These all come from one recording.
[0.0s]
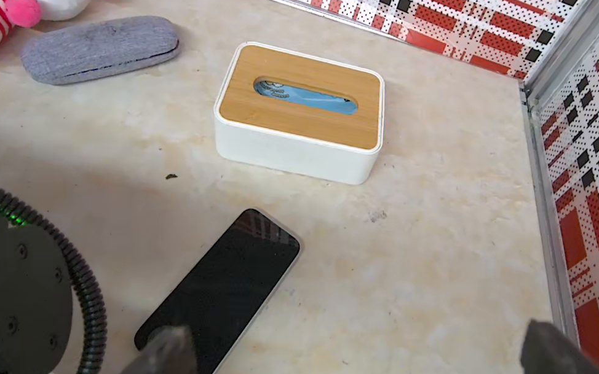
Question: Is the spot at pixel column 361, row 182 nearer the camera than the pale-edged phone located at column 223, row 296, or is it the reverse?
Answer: The pale-edged phone located at column 223, row 296

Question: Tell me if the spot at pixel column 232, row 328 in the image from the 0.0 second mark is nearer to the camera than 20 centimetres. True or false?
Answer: False

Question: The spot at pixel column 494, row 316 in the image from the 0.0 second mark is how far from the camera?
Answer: Around 42.3 centimetres

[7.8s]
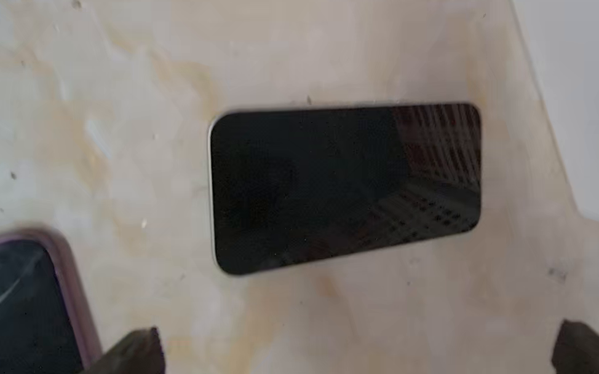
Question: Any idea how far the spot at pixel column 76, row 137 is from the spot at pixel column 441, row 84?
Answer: Around 18.0 centimetres

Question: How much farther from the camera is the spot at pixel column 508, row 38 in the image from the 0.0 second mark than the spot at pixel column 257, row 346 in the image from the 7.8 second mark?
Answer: 39.1 centimetres

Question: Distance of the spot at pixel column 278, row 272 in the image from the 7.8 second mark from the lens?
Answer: Around 21.6 centimetres

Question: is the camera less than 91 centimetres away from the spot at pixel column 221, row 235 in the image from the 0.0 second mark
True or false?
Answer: True

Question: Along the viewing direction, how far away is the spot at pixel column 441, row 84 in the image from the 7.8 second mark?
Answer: Around 22.4 centimetres

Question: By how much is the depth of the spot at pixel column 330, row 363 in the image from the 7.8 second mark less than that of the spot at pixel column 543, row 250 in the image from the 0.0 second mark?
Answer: 24.2 centimetres

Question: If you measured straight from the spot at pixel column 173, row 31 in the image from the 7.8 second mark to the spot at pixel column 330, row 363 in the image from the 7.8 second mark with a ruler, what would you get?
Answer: Around 17.5 centimetres

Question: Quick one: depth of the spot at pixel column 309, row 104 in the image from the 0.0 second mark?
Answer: Around 45.2 centimetres

